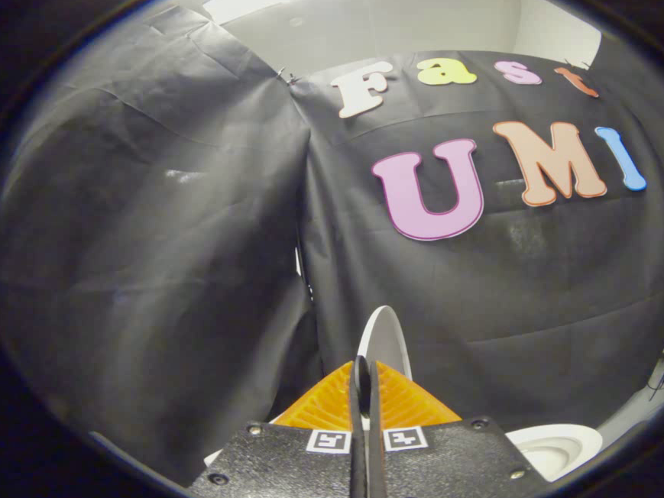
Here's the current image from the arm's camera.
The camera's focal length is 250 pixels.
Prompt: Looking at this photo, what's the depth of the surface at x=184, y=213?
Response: Roughly 404 mm from the viewpoint.

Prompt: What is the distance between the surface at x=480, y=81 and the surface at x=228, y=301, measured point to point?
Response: It's about 1218 mm.

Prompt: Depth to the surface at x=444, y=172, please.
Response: Approximately 602 mm.

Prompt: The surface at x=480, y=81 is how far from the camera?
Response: That's 634 mm.

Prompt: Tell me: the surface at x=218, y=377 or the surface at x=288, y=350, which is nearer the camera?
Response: The nearer one is the surface at x=218, y=377.

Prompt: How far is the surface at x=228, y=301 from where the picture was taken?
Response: 408 mm from the camera.

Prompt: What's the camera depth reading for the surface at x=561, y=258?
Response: Roughly 401 mm from the viewpoint.

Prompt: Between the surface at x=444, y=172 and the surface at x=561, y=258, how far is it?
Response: The distance is about 421 mm.

